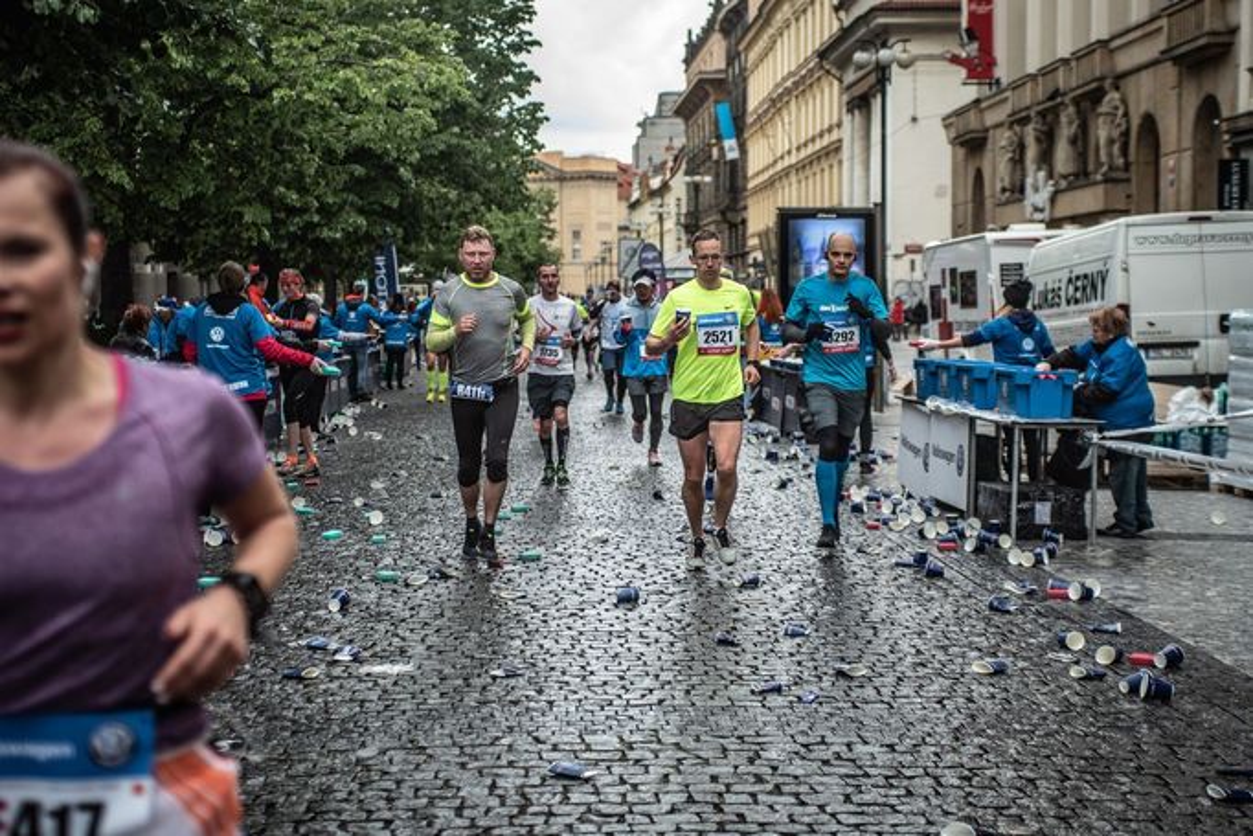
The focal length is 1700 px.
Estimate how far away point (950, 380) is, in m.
13.188
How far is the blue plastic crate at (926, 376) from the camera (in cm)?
1378.9
